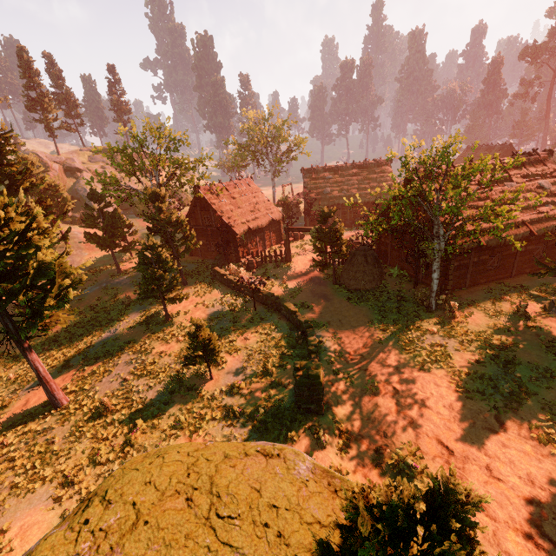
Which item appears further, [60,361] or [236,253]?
[236,253]

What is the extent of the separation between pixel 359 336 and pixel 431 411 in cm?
590

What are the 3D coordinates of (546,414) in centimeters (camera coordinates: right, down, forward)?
(1011, 516, 1048)

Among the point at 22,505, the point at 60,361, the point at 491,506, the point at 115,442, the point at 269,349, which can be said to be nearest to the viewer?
the point at 491,506

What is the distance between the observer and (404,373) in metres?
13.3

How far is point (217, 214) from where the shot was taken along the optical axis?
26922mm

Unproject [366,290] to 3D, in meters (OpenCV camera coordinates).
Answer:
(6.77, 0.97, 21.34)

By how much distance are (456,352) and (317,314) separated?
833 centimetres

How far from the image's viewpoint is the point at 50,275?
11320mm

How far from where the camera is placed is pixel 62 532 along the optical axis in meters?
4.13

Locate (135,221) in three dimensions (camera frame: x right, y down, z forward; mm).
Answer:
(-24723, -9844, 48094)

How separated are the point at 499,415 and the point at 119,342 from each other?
2075 centimetres

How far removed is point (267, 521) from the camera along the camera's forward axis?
4754 millimetres

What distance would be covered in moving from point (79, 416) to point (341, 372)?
41.7ft

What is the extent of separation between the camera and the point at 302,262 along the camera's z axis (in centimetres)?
2780

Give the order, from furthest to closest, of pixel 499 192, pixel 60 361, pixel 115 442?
pixel 499 192, pixel 60 361, pixel 115 442

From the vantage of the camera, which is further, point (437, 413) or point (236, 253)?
point (236, 253)

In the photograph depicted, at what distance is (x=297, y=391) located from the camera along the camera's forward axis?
36.9 feet

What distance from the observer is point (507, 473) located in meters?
8.89

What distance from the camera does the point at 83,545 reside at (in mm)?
4000

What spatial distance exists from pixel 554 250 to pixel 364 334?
54.0 feet

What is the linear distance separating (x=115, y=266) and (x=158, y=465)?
33116 millimetres
